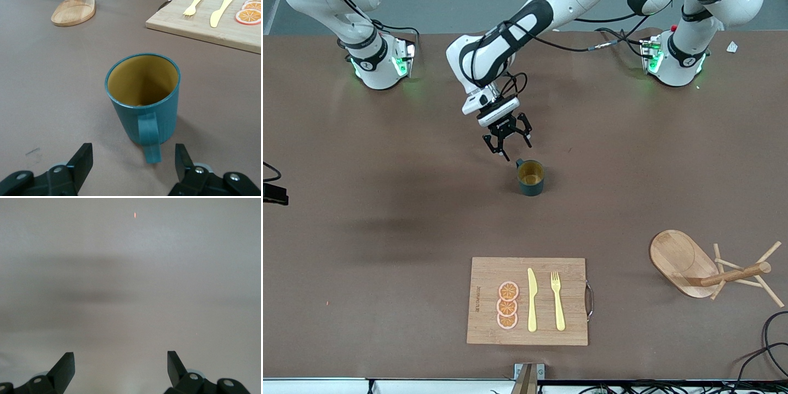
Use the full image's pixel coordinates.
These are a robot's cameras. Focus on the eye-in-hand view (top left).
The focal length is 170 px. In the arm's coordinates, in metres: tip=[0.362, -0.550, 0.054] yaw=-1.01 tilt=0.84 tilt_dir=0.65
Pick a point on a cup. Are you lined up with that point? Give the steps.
Cup: at (143, 102)
Where the gripper would land, going straight down: (141, 176)
Error right in the picture: about 0.003 m
Error up in the picture: about 0.107 m
Picture right, in the arm's axes = (cos(yaw), sin(yaw)) = (cos(-1.01), sin(-1.01)) = (0.532, -0.847)
Picture up, in the arm's axes = (-sin(yaw), cos(yaw)) = (0.847, 0.532)
Move = error right * picture right + error up * picture up = 0.003 * (0.532, -0.847) + 0.107 * (0.847, 0.532) = (0.092, 0.054) m
New position = tip + move = (0.362, -0.550) + (0.092, 0.054) = (0.454, -0.496) m
Distance to move = sqrt(0.092^2 + 0.054^2) = 0.107 m
Lined up (within 0.02 m)? 0.107 >= 0.02, so no
